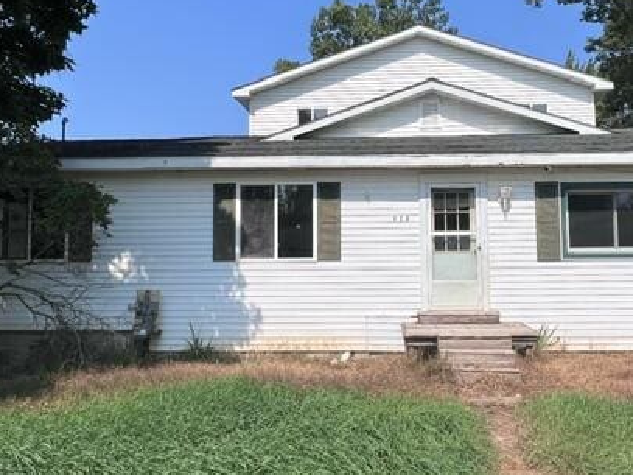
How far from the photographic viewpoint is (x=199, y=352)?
9811mm

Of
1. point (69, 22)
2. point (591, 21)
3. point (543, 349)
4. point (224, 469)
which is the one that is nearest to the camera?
point (224, 469)

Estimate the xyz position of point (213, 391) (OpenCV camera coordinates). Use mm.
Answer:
(-981, 1482, 6377)

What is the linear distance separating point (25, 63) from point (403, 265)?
25.8 feet

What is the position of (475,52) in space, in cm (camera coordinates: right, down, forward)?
(377, -440, 1482)

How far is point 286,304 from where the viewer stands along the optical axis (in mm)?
9918

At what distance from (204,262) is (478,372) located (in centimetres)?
448

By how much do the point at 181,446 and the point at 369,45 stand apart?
12.3 meters

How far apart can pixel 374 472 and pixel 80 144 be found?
9.62 m

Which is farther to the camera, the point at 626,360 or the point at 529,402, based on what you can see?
the point at 626,360

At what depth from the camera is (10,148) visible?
28.9 feet

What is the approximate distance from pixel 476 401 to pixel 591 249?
3.92 m

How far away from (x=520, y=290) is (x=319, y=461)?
19.8ft

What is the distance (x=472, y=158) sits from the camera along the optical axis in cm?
939

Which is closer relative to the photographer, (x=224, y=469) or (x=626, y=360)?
(x=224, y=469)

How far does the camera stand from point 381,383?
7295mm

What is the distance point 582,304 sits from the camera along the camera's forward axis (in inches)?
371

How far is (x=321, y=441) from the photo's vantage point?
4777 mm

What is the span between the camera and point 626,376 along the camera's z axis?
7.70 metres

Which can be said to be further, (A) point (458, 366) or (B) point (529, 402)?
(A) point (458, 366)

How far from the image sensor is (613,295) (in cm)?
937

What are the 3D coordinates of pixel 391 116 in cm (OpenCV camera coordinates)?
(141, -229, 1192)

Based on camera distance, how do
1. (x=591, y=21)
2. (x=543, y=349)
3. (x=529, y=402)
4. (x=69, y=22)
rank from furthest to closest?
(x=591, y=21)
(x=69, y=22)
(x=543, y=349)
(x=529, y=402)
